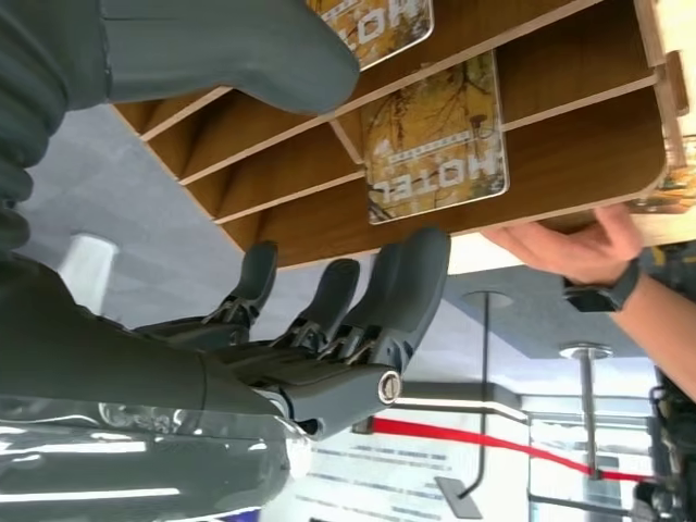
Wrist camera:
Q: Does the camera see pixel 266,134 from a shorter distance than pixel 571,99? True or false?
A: false
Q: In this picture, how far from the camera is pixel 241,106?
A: 0.207 m
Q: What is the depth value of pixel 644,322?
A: 0.453 m
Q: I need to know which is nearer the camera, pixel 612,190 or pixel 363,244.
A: pixel 612,190
